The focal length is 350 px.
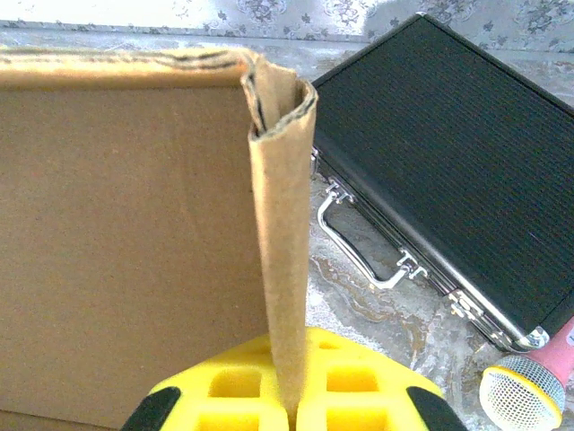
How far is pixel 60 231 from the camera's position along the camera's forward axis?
9.2cm

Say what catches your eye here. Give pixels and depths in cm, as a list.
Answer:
- box panel [126,233]: 9.0 cm
- pink-handled microphone [529,382]: 24.7 cm
- black case [448,162]: 30.2 cm
- metal handle [360,246]: 34.5 cm

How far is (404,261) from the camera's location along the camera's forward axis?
30.5 cm

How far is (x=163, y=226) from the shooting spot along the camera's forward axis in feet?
0.29

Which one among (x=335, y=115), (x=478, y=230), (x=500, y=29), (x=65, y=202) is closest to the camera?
(x=65, y=202)

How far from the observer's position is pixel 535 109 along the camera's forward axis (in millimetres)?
320

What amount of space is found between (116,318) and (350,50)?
45.1 cm

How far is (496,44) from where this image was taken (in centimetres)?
45.6

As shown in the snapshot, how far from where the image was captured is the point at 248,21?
47.9cm

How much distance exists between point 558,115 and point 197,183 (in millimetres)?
365

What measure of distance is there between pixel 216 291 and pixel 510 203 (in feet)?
0.91

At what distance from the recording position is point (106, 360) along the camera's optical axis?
115 mm

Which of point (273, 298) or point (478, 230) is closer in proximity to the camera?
point (273, 298)

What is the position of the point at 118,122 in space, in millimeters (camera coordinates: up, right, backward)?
(20, -36, -74)

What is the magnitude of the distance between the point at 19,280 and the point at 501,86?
0.39 meters

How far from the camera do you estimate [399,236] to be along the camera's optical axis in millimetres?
298

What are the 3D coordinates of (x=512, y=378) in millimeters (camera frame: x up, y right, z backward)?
(-118, 163, -252)

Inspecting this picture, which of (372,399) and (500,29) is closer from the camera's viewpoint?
(372,399)
